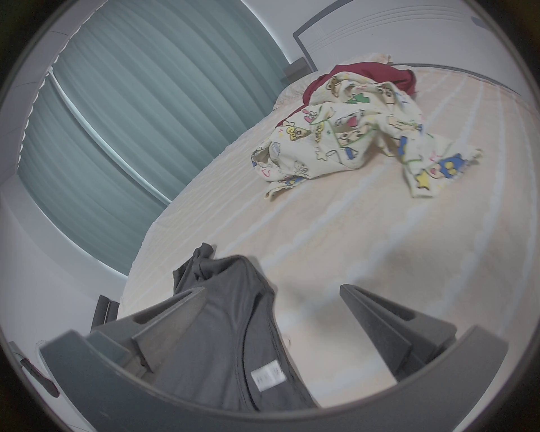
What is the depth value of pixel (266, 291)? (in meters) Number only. 0.154
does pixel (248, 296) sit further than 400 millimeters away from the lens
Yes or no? no
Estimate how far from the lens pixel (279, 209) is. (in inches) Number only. 9.4
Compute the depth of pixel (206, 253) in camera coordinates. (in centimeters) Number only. 25.9
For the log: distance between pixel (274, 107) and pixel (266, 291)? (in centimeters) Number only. 120.4
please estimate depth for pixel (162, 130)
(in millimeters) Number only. 972
